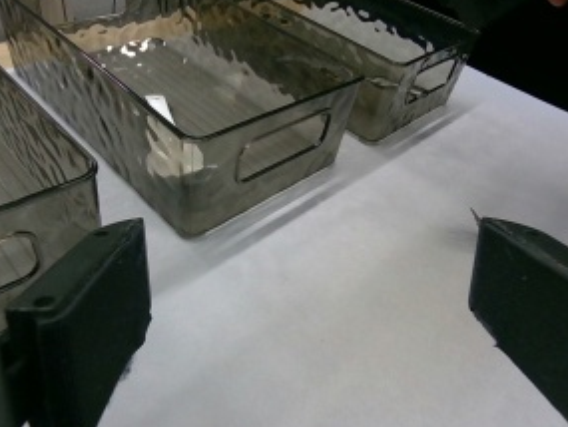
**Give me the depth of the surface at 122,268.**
84 millimeters.

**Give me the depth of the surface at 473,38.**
414 millimeters.

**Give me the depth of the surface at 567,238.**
336 millimeters.

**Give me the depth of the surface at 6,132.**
281 millimeters.

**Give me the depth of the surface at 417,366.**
233 millimeters.

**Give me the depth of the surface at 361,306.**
255 millimeters.

